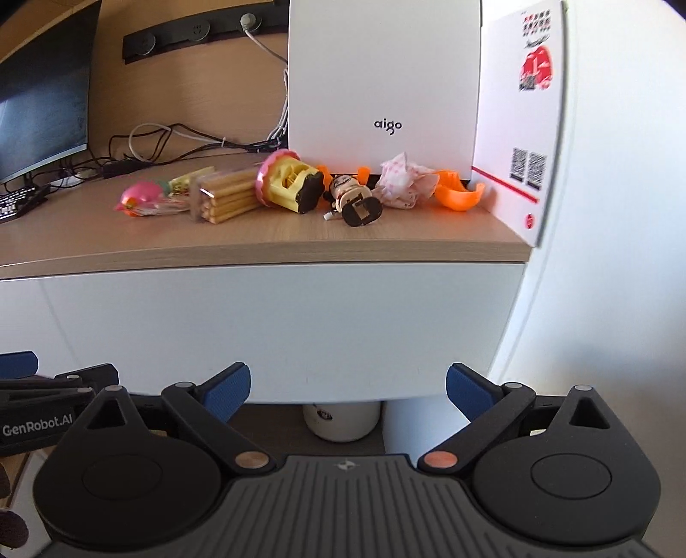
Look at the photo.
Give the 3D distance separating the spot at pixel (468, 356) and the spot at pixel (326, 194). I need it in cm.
20.9 cm
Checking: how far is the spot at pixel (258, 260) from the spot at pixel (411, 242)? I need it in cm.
11.4 cm
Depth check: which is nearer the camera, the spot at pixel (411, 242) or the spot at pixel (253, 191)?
the spot at pixel (411, 242)
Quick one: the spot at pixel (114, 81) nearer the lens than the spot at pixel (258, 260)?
no
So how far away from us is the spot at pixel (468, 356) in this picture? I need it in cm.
29.5 cm
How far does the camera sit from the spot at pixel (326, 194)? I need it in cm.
28.8 cm
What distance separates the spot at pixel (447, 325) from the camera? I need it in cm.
27.1 cm
